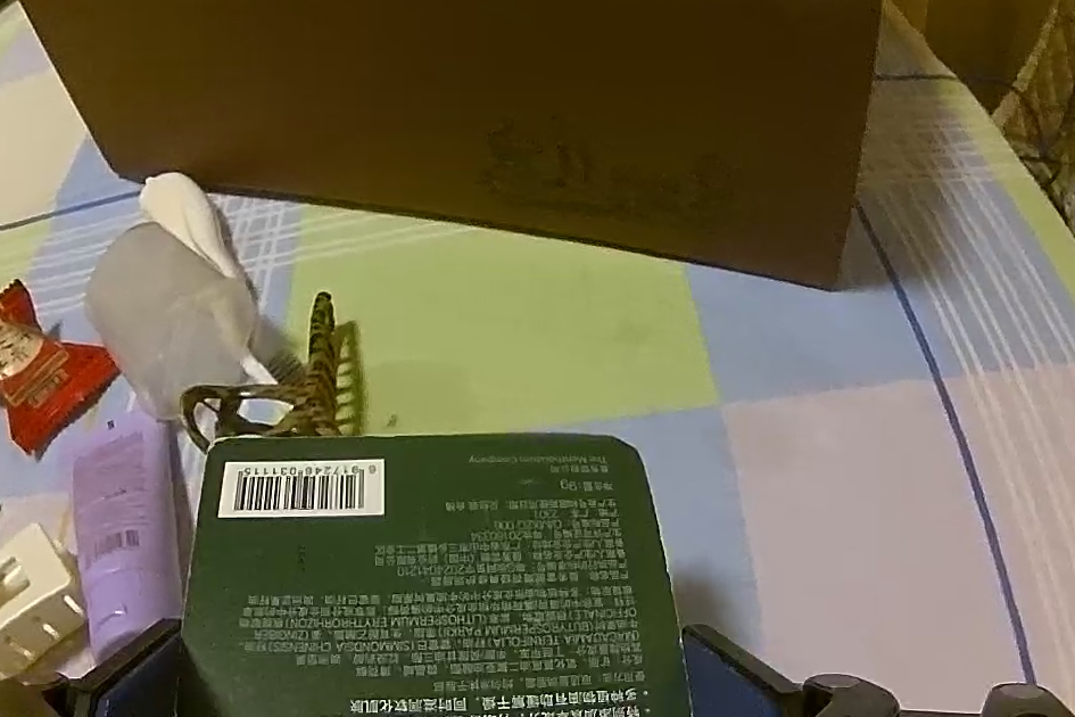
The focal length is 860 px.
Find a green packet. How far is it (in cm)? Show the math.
Pixel: (433, 668)
Edge pixels: (186, 651), (682, 662)
Apparent size = sqrt((682 - 186)^2 + (662 - 651)^2) = 496 px
Real size ≈ 6.8 cm
Distance from the camera = focal length * real size / apparent size = 860 * 6.8 / 496 = 11.8 cm
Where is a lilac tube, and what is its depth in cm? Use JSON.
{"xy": [124, 509], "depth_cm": 24.8}
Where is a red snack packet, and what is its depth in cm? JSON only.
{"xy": [48, 380], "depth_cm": 30.1}
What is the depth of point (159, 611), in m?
0.221
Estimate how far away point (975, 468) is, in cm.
22.0
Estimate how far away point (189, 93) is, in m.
0.322
